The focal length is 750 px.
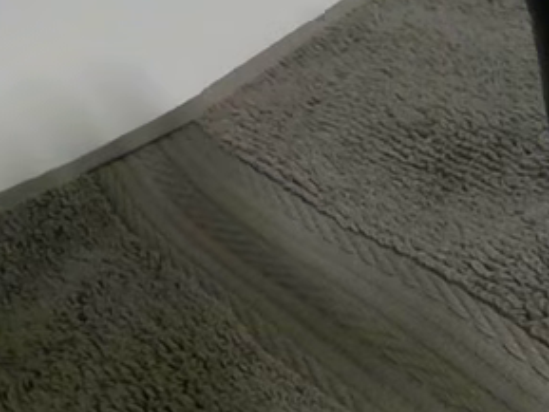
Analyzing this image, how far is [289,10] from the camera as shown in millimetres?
290

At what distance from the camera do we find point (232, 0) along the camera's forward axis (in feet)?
0.998

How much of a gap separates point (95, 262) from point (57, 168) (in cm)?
4.9

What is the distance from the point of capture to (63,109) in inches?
10.60

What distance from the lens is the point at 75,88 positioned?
278 millimetres

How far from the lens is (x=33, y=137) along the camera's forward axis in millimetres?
260

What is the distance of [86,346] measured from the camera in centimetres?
19.1

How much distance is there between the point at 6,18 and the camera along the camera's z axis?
0.336 metres

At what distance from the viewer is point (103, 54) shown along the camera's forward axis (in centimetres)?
29.3

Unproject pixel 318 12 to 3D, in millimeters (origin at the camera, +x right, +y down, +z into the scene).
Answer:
(17, -75, 285)

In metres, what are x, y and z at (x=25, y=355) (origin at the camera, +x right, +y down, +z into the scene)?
(-0.064, 0.038, 0.191)

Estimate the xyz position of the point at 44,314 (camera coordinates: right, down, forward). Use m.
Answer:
(-0.062, 0.029, 0.199)

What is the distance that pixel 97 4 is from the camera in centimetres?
32.6

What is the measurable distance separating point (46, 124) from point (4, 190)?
0.120ft
